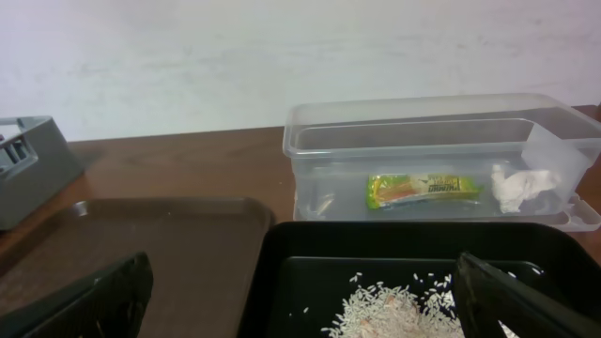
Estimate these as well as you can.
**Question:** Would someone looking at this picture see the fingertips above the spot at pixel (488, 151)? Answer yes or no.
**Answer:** No.

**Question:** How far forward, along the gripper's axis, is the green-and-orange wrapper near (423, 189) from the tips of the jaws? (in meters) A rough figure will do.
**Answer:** Looks like 0.23 meters.

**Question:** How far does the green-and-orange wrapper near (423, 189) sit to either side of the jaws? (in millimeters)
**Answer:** About 140 millimeters to the right, I think.

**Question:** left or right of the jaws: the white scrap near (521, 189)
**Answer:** Right, that's it.

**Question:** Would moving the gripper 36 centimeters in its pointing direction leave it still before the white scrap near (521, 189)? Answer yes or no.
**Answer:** no

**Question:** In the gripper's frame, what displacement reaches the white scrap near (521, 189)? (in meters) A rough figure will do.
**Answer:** It's 0.25 meters to the right, 0.09 meters down and 0.22 meters forward.

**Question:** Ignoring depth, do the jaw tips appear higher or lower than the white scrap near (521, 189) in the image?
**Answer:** The jaw tips are lower in the image.

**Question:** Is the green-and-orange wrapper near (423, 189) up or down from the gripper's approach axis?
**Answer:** Move the gripper down.

